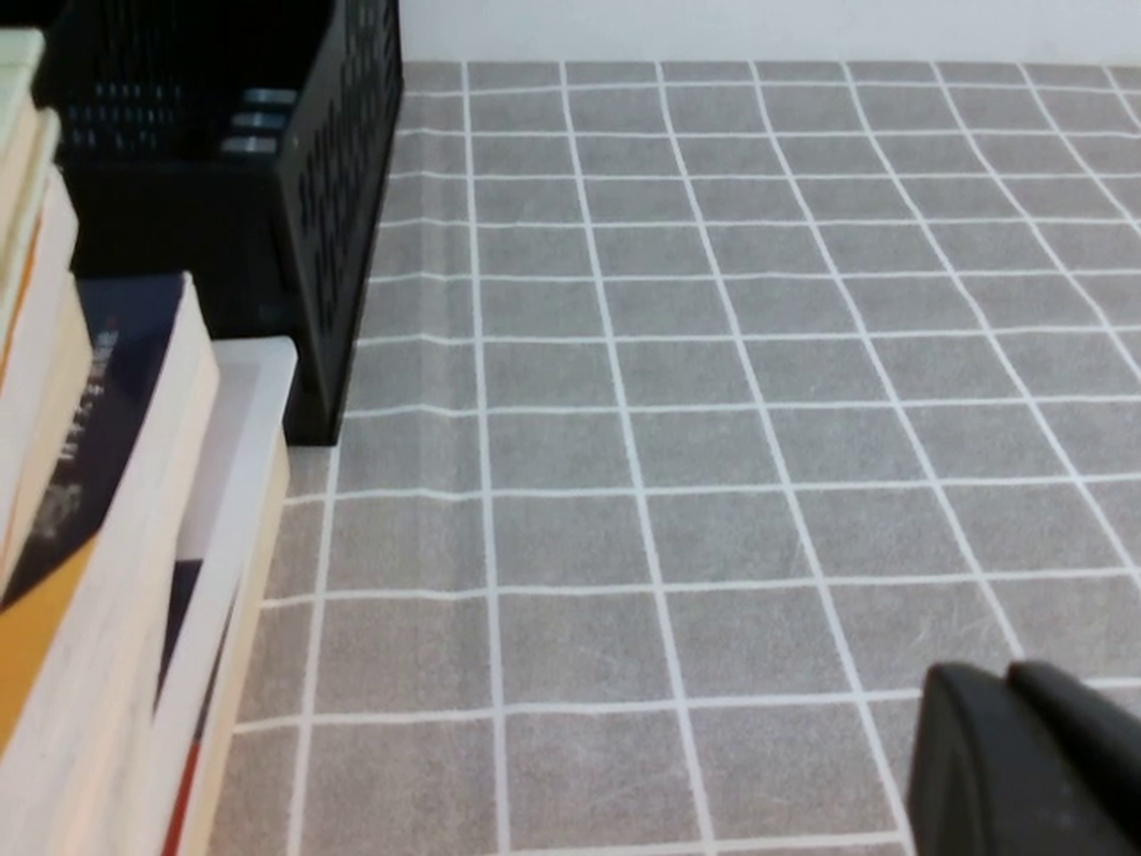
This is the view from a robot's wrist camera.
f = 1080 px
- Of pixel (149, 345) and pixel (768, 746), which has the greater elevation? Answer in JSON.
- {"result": "pixel (149, 345)"}
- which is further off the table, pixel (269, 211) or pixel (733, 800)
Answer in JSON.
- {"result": "pixel (269, 211)"}
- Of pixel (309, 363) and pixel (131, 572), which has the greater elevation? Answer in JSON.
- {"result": "pixel (131, 572)"}
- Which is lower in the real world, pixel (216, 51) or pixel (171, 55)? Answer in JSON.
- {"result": "pixel (216, 51)"}
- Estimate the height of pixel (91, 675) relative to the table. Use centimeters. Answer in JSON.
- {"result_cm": 7.4}
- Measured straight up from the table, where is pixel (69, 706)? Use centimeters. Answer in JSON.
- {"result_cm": 7.7}
